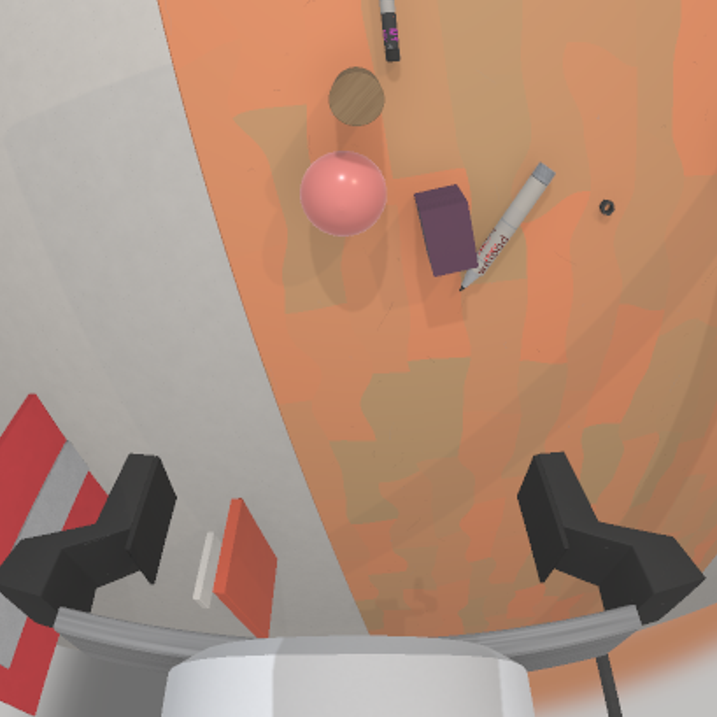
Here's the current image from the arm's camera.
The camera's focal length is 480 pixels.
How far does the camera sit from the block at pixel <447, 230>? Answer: ~35.8 cm
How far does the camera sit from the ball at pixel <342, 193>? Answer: ~32.0 cm
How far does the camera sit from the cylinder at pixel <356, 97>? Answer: ~27.7 cm
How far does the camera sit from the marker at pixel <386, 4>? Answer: ~28.0 cm
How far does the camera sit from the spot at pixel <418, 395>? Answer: ~52.5 cm
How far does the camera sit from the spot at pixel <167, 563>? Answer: ~238.9 cm
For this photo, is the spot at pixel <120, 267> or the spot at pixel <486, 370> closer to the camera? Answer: the spot at pixel <486, 370>
